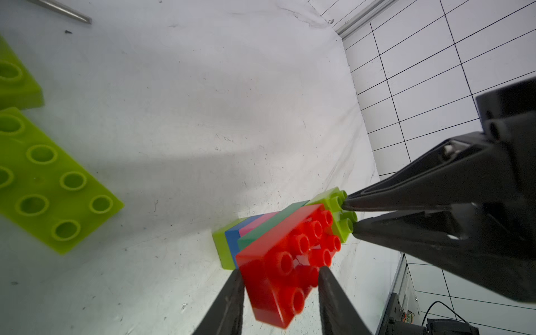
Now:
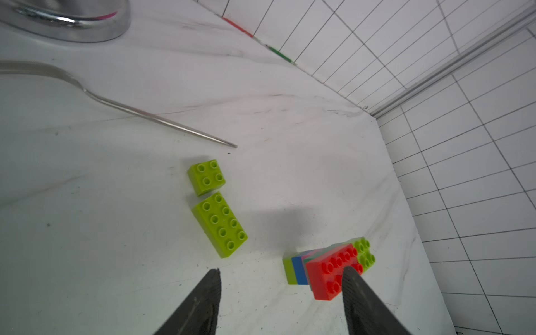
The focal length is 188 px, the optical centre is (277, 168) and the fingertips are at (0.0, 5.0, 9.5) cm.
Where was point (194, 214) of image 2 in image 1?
out of view
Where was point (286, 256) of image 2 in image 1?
[218, 227]
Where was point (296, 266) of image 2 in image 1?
[232, 245]
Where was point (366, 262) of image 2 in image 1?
[349, 224]
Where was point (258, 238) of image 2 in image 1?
[163, 199]
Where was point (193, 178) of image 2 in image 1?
out of view
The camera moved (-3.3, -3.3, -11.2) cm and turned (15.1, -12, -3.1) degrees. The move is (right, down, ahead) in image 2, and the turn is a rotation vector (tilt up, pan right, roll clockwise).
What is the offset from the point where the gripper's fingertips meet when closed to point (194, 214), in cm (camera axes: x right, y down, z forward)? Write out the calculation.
In image 1: out of view, so can't triangulate
Estimated depth ~ 21.6 cm
Right of the camera ~ -9.5 cm
Down from the camera ~ 4.9 cm
Offset = (right, down, depth) - fingertips = (-9.5, 4.9, 21.6) - (0.0, 5.0, 9.5) = (-9.5, -0.1, 12.1) cm
Between the fingers? no
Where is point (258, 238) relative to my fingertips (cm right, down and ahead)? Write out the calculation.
In image 1: (163, 199)
Lens distortion: small
Corrected for the turn = (163, 199) rotated by (-15.1, 12, 3.1) degrees = (203, 242)
Parallax in x = 203 - 258 = -55 px
Pixels from centre = 203 - 277 = -74 px
Depth = (focal length * move right - pixels from centre * move ahead) / parallax = (188 * (-3.3) - (-74) * (-11.2)) / (-55) = (-620.4 - 828.8) / (-55) = -1449.2 / (-55) = 26.3 cm
Right of the camera ~ -2.6 cm
Down from the camera ~ 9.2 cm
Offset = (right, down, depth) - fingertips = (-2.6, 9.2, 26.3) - (0.0, 5.0, 9.5) = (-2.6, 4.2, 16.8) cm
Between the fingers? no
